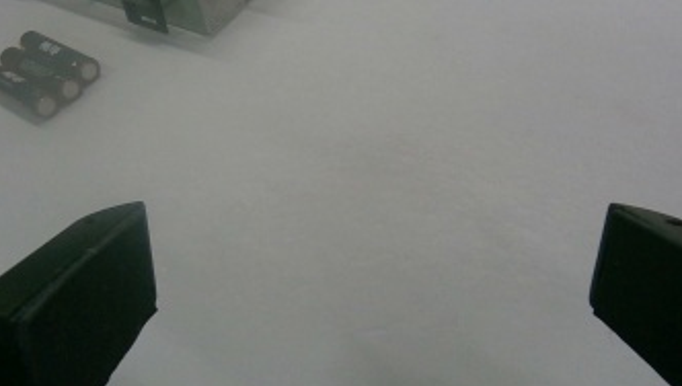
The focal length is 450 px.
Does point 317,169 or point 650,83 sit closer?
point 317,169

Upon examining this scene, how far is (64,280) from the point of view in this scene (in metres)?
0.063

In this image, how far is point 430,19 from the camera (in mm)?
255

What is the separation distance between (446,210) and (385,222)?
0.026 metres

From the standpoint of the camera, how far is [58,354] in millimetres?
61

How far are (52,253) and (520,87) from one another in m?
0.213

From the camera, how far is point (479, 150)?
0.202 meters

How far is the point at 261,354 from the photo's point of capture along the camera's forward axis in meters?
0.154

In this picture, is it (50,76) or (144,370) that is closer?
(144,370)

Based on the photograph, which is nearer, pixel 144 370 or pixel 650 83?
pixel 144 370

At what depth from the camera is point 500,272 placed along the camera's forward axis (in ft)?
0.553

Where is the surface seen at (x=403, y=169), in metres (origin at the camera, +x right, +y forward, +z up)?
(0.027, 0.197, 0.010)

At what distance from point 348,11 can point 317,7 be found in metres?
0.019

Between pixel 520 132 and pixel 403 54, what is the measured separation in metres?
0.075

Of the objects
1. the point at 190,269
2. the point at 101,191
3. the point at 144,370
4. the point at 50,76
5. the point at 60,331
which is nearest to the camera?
the point at 60,331

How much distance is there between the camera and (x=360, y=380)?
148mm

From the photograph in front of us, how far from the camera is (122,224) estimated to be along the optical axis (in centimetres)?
7.9

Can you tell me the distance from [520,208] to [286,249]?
9.7cm

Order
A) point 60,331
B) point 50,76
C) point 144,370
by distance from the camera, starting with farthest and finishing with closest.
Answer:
point 50,76 > point 144,370 > point 60,331

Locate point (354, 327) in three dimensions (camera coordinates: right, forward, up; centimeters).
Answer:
(0.5, 15.8, -4.8)

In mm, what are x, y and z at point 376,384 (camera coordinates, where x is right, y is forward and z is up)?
(12, 147, -64)

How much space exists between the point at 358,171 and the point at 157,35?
152 millimetres

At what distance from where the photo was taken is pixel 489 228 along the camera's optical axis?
0.588ft
